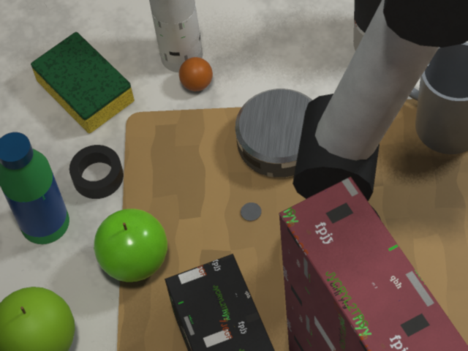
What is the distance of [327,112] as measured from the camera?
3.013 ft

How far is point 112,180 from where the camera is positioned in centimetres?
115.0

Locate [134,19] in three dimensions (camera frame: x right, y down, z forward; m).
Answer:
(-0.104, -0.164, 1.272)

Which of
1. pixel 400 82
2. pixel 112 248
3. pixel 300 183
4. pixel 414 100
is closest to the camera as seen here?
pixel 400 82

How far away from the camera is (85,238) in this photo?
1.142 m

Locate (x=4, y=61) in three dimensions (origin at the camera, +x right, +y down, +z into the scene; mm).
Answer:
(-238, -119, 1255)

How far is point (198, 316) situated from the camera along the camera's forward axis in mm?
1005

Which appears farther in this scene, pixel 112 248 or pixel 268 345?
pixel 112 248

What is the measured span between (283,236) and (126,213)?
0.285 m

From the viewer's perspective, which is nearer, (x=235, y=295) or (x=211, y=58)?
(x=235, y=295)

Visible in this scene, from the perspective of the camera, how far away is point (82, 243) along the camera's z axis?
3.739 feet

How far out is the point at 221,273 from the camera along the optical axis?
1.024 m

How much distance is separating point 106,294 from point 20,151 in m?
0.164

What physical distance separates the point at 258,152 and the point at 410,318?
0.396 m

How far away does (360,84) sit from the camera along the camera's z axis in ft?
2.804

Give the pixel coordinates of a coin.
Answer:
(251,211)

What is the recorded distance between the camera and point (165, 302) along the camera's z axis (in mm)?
1101

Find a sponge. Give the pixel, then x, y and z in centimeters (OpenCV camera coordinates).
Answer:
[82,82], at (-14.9, -9.2, 119.7)

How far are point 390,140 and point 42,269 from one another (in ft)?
1.163
